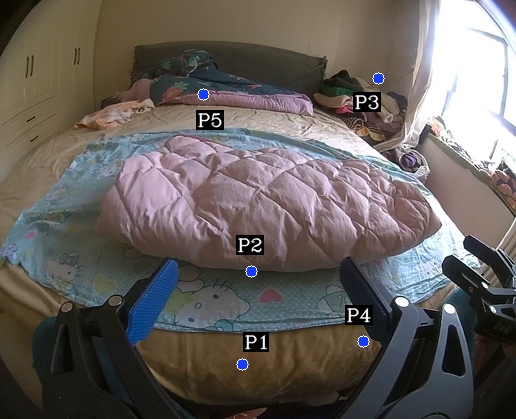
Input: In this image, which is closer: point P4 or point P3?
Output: point P4
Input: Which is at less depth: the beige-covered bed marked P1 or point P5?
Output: beige-covered bed marked P1
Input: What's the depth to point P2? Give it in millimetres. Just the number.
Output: 270
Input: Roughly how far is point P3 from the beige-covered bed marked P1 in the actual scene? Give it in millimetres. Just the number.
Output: 3150
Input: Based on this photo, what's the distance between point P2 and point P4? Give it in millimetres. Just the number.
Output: 202
